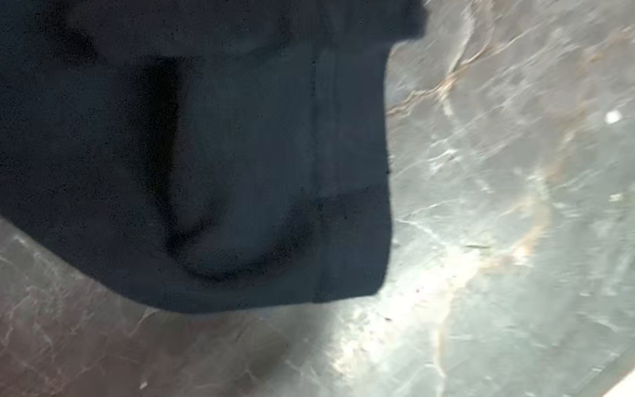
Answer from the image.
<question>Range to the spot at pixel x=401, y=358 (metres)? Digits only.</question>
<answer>0.164</answer>
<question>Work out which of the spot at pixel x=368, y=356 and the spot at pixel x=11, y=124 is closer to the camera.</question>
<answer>spot at pixel x=11, y=124</answer>
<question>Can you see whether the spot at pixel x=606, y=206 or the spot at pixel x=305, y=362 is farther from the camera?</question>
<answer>spot at pixel x=606, y=206</answer>
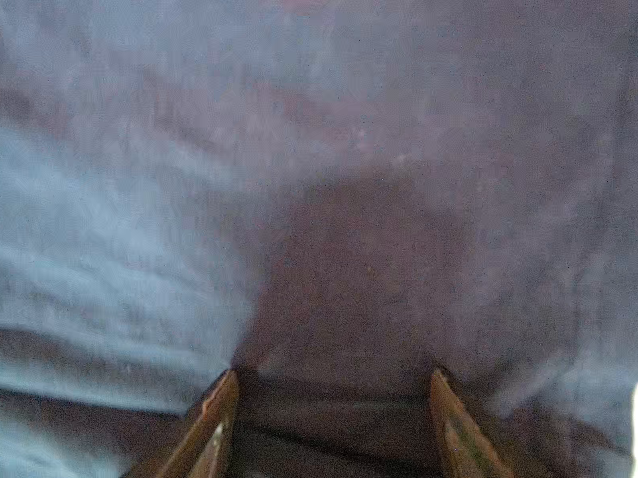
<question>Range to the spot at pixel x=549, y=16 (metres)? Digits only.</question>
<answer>0.080</answer>
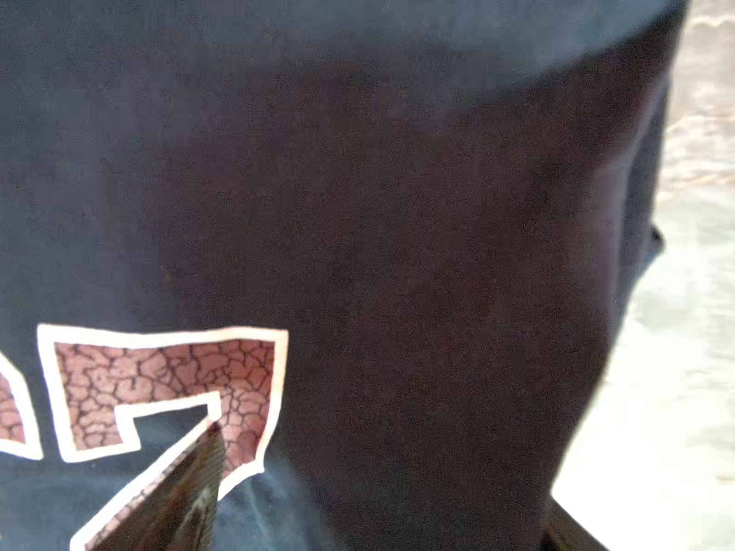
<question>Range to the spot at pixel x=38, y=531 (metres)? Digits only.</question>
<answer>0.087</answer>
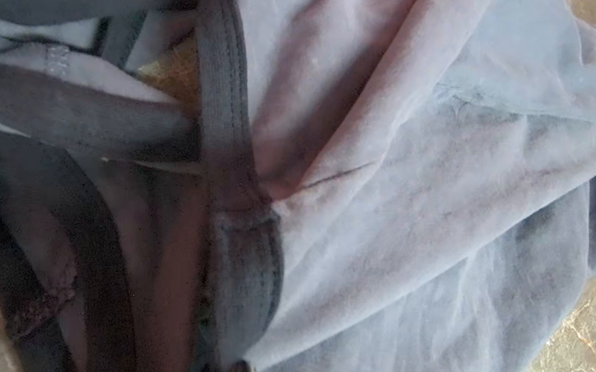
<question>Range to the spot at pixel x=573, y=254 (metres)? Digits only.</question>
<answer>0.284</answer>
